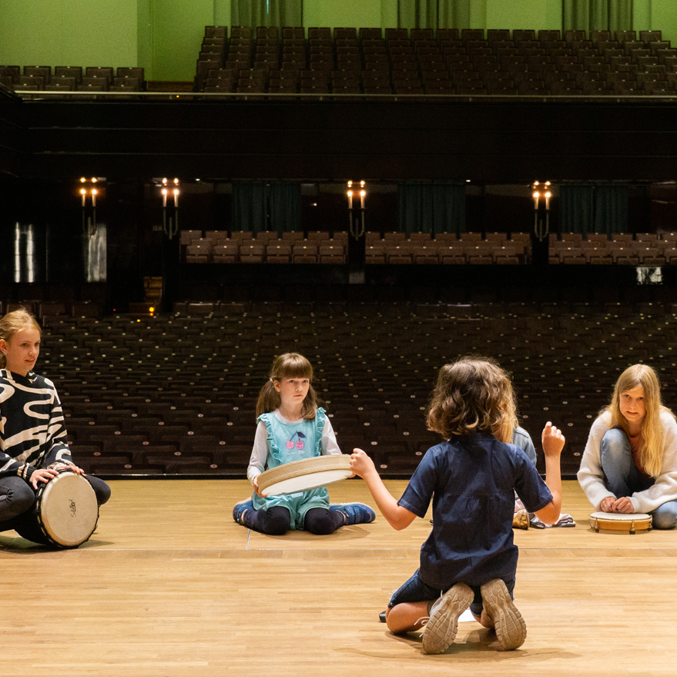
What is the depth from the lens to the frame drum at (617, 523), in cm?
576.2
